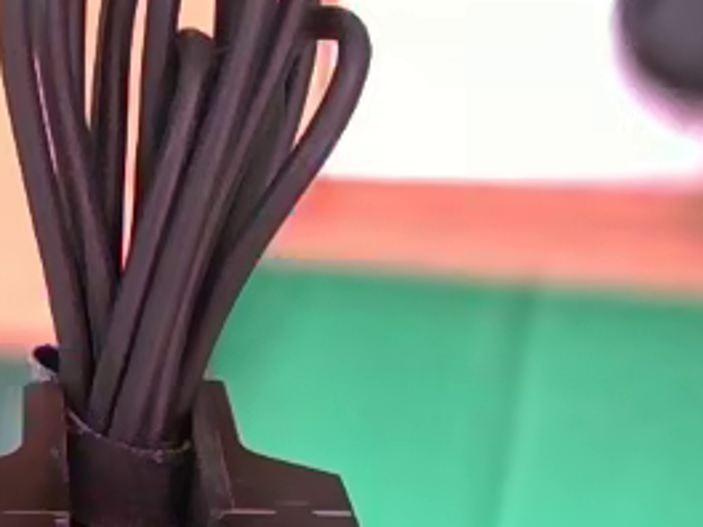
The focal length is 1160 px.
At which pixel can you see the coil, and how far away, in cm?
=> x=158, y=147, 14.5 centimetres
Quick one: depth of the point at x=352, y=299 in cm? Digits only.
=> 38.5
